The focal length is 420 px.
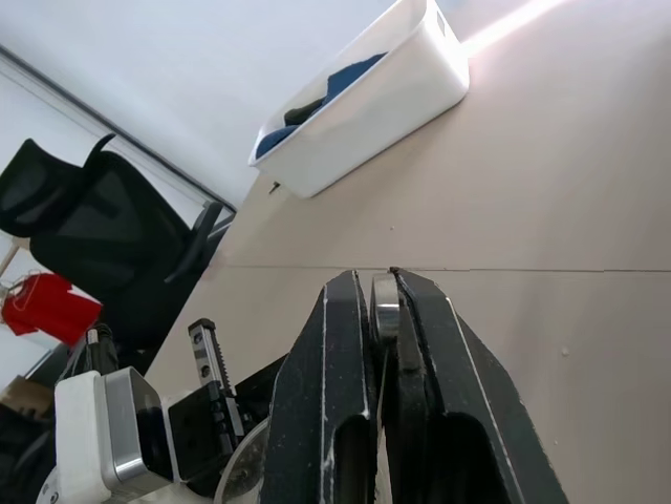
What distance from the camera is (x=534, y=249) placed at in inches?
9.82

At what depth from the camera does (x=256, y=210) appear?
0.687 m

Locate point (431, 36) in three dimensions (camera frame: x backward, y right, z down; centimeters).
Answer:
(-35.7, 8.8, -18.6)

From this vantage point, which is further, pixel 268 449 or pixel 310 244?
pixel 310 244

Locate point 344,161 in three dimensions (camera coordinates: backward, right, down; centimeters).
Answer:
(-47.0, 1.7, -10.2)

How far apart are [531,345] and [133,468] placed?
0.192 meters

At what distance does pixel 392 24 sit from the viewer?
0.432 metres

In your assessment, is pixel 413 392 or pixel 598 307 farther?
pixel 598 307

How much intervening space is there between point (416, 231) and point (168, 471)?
0.249 meters

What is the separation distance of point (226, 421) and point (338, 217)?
0.298 m

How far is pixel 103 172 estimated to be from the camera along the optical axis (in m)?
0.986

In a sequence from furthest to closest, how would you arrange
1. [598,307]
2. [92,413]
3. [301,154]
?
[301,154]
[598,307]
[92,413]

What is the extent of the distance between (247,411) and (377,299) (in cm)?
16.1

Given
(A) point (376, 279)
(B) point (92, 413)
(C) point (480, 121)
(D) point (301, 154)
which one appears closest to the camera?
(A) point (376, 279)

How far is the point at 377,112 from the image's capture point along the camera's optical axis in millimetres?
413

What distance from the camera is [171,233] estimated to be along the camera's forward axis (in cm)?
103.0

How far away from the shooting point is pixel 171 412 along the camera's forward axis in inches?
7.62

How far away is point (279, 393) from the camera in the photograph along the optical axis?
0.062 metres

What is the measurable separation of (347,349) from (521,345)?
18.9 cm

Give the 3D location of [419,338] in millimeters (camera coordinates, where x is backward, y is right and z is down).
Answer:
(-69, 15, 15)

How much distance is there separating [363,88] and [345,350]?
36.8 centimetres

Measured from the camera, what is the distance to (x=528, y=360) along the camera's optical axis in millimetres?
213

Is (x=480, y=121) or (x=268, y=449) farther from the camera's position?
(x=480, y=121)
